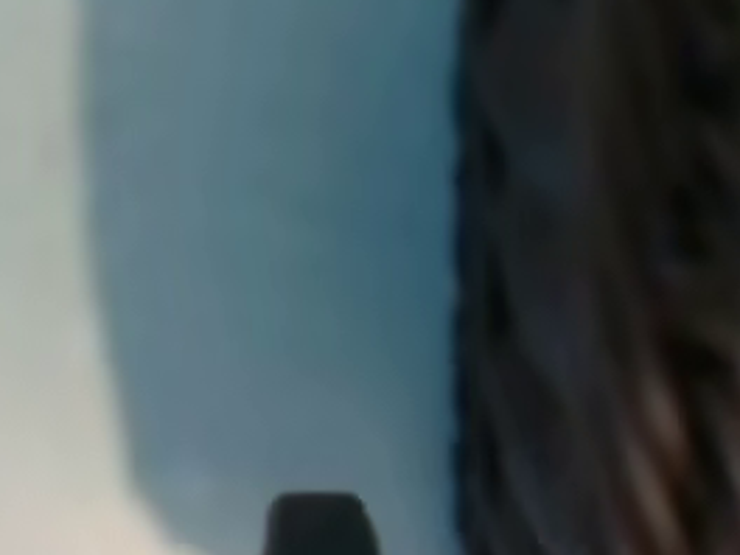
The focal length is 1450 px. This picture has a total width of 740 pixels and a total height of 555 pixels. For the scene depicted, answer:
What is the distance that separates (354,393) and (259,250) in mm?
31

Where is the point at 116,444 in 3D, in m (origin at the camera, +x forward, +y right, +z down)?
(0.225, -0.039, 0.026)

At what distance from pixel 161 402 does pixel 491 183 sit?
0.199 ft

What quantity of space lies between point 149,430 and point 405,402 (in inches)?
1.68

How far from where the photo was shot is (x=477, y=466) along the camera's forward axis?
238 millimetres

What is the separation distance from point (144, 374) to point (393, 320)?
0.041 meters

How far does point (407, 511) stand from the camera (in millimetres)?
249

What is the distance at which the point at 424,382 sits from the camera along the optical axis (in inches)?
9.54

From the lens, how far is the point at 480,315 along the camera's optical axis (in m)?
0.228

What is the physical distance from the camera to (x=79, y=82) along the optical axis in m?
0.202

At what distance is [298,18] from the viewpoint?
21.1 cm

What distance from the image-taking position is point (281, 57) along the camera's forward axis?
0.213 meters

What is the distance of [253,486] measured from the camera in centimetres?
23.7

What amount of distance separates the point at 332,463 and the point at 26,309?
0.193 ft

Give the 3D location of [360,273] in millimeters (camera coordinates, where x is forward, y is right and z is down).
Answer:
(231, -2, -1)

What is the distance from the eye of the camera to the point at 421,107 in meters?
0.224

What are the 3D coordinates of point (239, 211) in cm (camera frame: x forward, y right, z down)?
(21.9, -2.0, -1.0)
